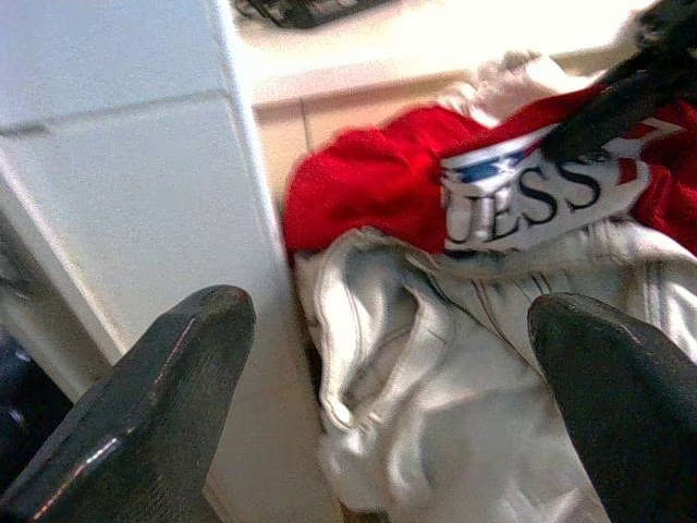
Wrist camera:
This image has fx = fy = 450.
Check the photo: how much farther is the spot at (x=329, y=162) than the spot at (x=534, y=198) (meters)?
0.118 m.

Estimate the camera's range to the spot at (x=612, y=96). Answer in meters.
0.243 m.

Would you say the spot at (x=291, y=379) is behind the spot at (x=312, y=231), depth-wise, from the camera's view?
Yep.

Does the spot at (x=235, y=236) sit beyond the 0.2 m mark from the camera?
Yep.

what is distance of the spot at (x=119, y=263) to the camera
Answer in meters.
0.269 m.

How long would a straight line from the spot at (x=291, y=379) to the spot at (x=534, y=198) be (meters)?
0.262 m.

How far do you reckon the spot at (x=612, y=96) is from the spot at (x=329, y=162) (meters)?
0.216 m.

